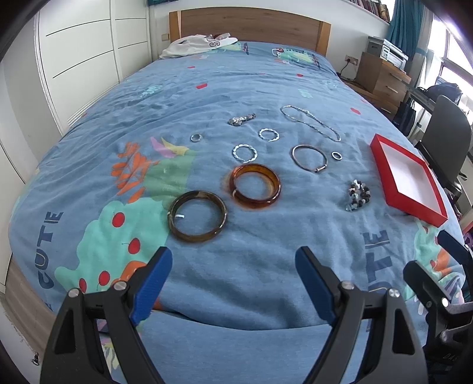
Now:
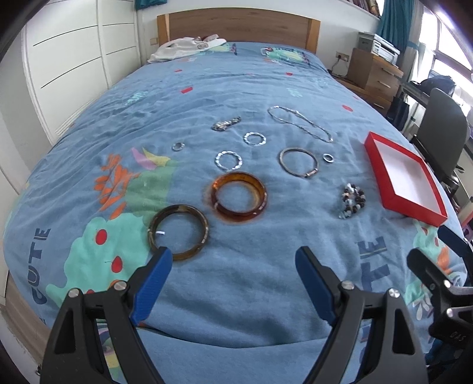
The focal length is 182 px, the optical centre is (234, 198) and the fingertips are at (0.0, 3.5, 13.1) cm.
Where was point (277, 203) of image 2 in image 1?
[290, 193]
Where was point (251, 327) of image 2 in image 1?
[265, 307]
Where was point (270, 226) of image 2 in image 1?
[284, 213]
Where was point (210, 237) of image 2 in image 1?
[228, 222]
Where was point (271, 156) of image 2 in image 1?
[284, 151]
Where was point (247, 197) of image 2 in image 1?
[263, 187]
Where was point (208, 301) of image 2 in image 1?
[227, 281]
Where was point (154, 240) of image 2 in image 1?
[174, 223]
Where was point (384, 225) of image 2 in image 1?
[387, 220]
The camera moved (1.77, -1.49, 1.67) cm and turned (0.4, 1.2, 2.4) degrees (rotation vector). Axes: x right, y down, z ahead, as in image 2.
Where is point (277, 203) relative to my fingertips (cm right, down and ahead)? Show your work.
Match in image 1: (290, 193)
Lens distortion: small
With the camera's turn undone = (290, 193) rotated by (-0.4, -1.2, -2.4) degrees = (286, 192)
Parallax in y = 192 - 203 = -11 px
Pixels from centre = 192 - 198 = -6 px
Depth = (focal length * move down - pixels from centre * move ahead) / parallax = (182 * (-1.49) - (-6) * 1.67) / (-11) = (-271.18 - (-10.02)) / (-11) = -261.16 / (-11) = 23.7 cm
Right of the camera ~ 5.8 cm
Down from the camera ~ 0.6 cm
Offset = (right, down, depth) - fingertips = (5.8, 0.6, 23.7) - (0.0, 3.5, 13.1) = (5.8, -2.9, 10.6) cm
If I closed now, would that point be between the fingertips? no
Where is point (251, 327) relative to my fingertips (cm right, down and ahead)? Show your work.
Match in image 1: (265, 307)
Lens distortion: too large to triangulate
Depth ~ 15.0 cm
Right of the camera ~ 1.7 cm
Down from the camera ~ 13.0 cm
Offset = (right, down, depth) - fingertips = (1.7, 13.0, 15.0) - (0.0, 3.5, 13.1) = (1.7, 9.5, 1.9) cm
If I closed now, would that point be between the fingertips? no
